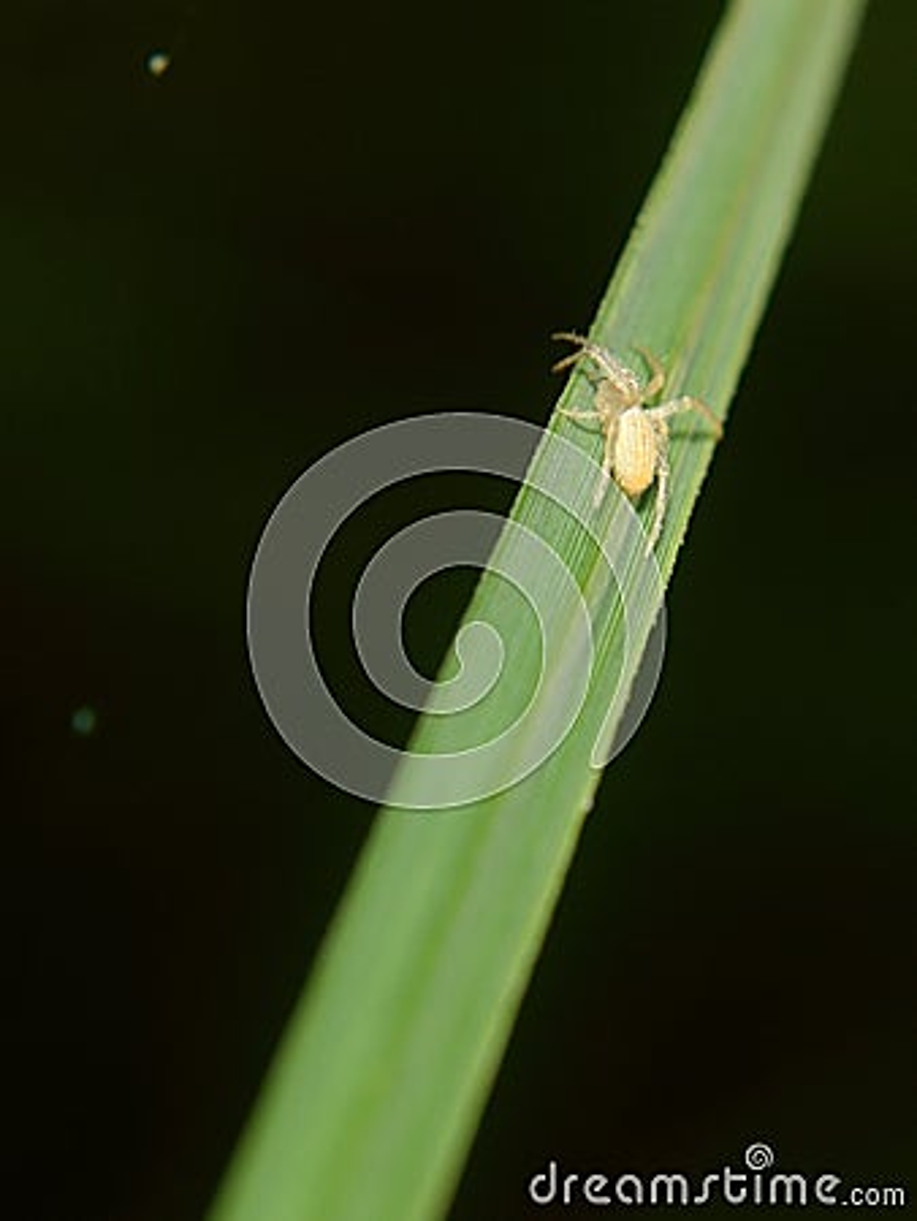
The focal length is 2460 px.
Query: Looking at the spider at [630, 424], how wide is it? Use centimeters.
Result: 0.7
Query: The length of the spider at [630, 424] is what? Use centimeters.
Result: 1.1
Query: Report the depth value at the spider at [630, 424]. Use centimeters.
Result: 12.2
